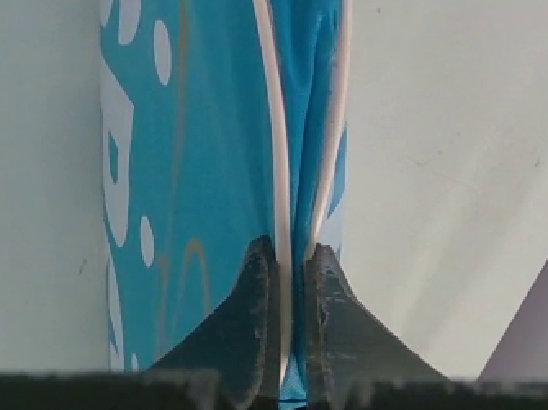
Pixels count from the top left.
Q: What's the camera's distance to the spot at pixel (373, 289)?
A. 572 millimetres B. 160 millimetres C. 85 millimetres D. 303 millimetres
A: A.
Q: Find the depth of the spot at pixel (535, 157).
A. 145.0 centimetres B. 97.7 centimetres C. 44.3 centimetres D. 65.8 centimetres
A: D.
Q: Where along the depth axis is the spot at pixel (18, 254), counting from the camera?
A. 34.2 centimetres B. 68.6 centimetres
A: A.
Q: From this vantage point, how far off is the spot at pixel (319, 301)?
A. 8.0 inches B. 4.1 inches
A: B.
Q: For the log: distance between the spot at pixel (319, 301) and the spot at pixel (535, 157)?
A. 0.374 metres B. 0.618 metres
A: B.
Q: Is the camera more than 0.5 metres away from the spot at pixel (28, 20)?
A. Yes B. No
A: B.
